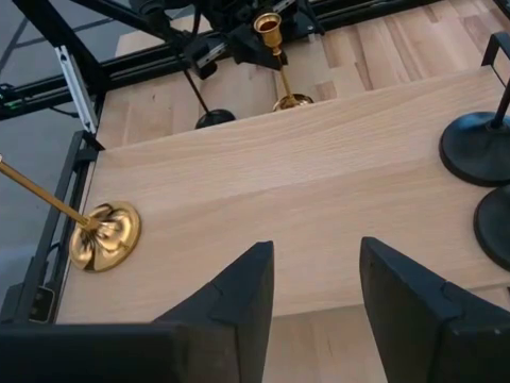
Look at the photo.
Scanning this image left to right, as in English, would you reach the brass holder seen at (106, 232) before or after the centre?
before
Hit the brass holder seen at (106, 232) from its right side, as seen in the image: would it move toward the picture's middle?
no
